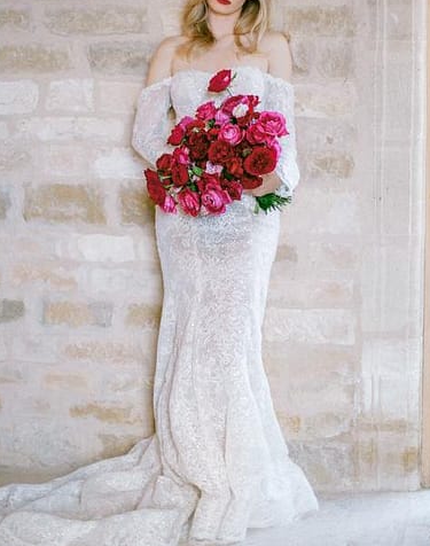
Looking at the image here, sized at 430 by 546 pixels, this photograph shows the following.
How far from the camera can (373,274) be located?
407 centimetres

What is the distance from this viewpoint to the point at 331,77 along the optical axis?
399cm

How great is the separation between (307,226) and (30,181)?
105 cm

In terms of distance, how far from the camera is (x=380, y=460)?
13.6ft

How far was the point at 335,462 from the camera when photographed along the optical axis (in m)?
4.18

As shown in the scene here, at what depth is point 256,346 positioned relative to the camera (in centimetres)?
391

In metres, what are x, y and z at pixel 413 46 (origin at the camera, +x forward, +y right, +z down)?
(3.94, 0.69, -0.79)

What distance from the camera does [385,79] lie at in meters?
3.97

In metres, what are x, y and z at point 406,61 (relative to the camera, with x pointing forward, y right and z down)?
(3.95, 0.67, -0.74)

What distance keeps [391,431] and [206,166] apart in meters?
1.24

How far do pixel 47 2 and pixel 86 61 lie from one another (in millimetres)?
262

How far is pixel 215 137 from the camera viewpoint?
11.8 feet

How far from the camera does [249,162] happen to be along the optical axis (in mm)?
3510

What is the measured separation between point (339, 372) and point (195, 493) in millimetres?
697

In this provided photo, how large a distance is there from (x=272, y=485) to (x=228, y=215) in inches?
36.6

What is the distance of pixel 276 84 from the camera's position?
3865 millimetres

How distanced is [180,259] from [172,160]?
382 mm

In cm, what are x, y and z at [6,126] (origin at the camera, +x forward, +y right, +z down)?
(424, -78, -55)
